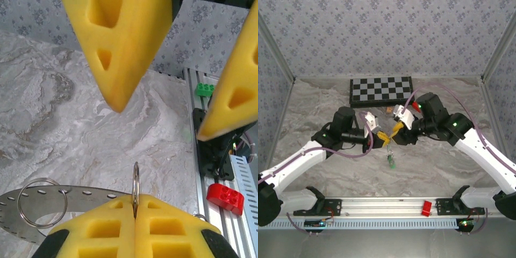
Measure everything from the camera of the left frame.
How much distance separates the camera from the red block at [224, 197] in centimeters? Digits only.
=> 36.0
Identify the one closer to the camera: the surface at [84, 236] or the surface at [201, 22].
=> surface at [84, 236]
please estimate depth for the green block at [205, 88]
Report lengths in centimeters. Digits only.
=> 59.3
I'm wondering how far the surface at [201, 22] is from the green block at [205, 88]. Report lengths in centimeters. Digits only.
=> 18.9
From this vantage point, how far off is the surface at [193, 40] in centimeters? Digits only.
=> 63.1
please estimate depth for the surface at [89, 22]
Report lengths in centimeters. Digits only.
=> 6.4
Can you see whether the surface at [150, 129] or the surface at [29, 17] is farther from the camera?
=> surface at [29, 17]
how far the surface at [89, 22] from the red block at [224, 197]
Report lengths in centimeters. Digits only.
=> 37.6
